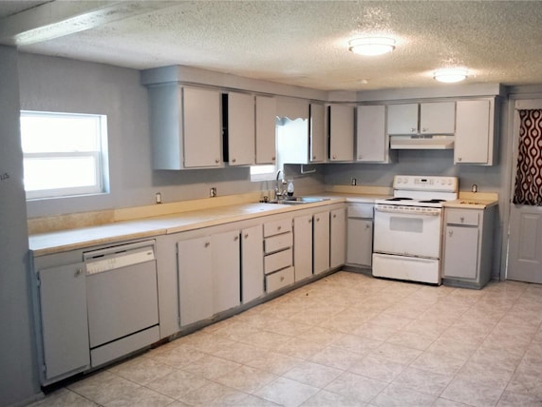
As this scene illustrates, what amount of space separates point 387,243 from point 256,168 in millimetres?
1751

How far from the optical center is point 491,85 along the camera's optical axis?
5.39 metres

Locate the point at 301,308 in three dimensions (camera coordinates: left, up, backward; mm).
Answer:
(-289, -1000, -4751)

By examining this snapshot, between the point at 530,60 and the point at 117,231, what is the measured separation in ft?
11.6

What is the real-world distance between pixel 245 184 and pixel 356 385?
283cm

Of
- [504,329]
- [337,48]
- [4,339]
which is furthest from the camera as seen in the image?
[504,329]

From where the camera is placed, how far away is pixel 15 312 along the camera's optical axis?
2.95 meters

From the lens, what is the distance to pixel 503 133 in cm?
577

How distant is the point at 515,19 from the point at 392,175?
3.72 m

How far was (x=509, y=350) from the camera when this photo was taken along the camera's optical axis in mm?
3802

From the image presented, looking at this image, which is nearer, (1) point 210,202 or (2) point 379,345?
(2) point 379,345

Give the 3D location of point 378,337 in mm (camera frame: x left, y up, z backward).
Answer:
(-871, -1083, -4056)

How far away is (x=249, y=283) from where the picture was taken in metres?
4.63

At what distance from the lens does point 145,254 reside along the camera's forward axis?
3.64m

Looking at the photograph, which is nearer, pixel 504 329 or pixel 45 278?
pixel 45 278

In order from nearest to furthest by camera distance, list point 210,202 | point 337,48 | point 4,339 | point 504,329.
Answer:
1. point 4,339
2. point 337,48
3. point 504,329
4. point 210,202

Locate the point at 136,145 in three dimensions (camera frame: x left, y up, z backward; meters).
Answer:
(1.18, 0.50, -4.36)

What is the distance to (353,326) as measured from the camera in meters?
4.28

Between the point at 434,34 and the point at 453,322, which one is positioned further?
the point at 453,322

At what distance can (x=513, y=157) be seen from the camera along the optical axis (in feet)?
18.8

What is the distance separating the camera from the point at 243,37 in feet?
10.6

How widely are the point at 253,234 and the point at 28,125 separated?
6.87 ft

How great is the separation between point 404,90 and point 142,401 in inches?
178
